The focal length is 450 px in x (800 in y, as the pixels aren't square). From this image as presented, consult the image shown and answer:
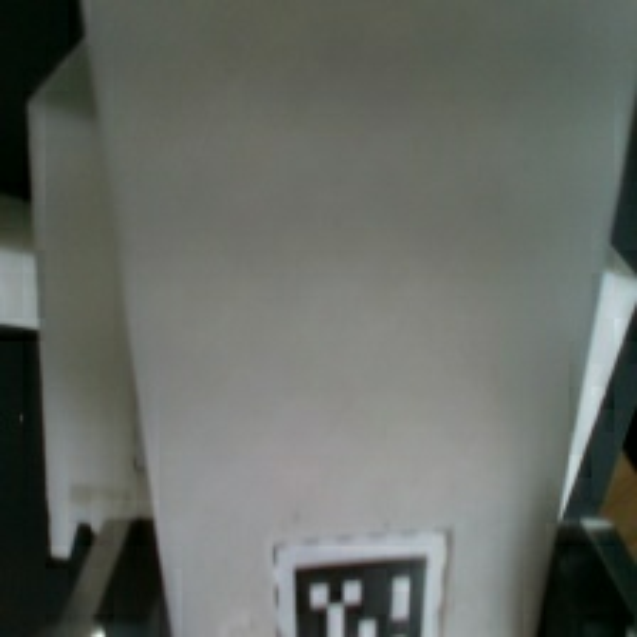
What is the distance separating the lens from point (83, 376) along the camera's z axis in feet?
0.32

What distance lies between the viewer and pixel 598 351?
0.337 feet
